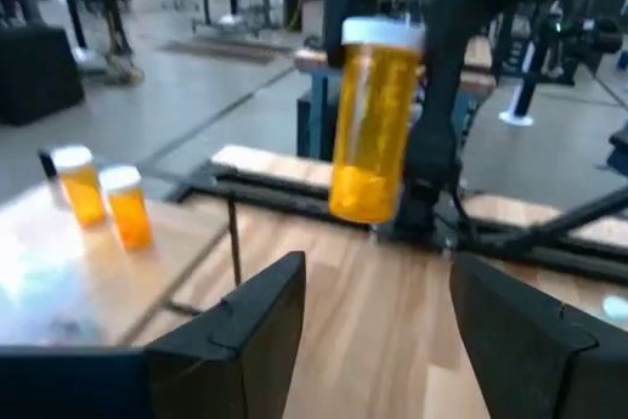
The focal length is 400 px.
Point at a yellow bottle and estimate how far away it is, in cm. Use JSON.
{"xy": [73, 158], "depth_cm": 31.1}
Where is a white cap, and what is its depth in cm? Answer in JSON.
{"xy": [119, 177], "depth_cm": 29.1}
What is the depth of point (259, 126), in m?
2.910
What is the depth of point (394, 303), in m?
0.483
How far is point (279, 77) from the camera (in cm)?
393.4
